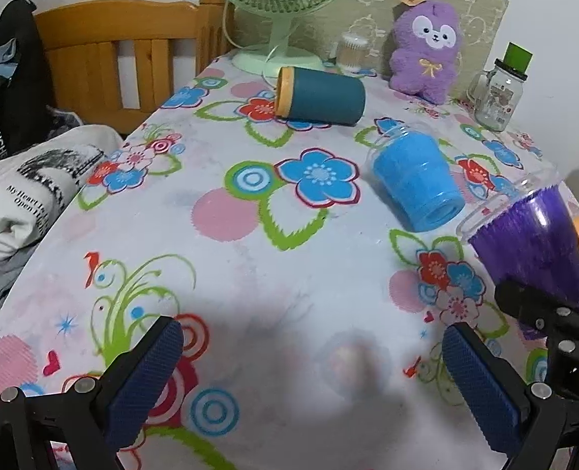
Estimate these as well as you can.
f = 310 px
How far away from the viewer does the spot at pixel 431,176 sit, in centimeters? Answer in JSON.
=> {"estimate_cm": 23.7}
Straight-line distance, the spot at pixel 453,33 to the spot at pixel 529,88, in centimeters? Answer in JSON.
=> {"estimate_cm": 28.0}
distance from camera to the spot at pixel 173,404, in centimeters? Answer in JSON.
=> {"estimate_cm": 14.6}
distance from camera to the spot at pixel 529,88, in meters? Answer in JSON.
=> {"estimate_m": 0.529}
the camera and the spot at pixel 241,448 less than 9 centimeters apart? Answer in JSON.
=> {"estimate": false}
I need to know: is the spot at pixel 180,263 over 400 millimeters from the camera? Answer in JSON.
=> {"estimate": false}
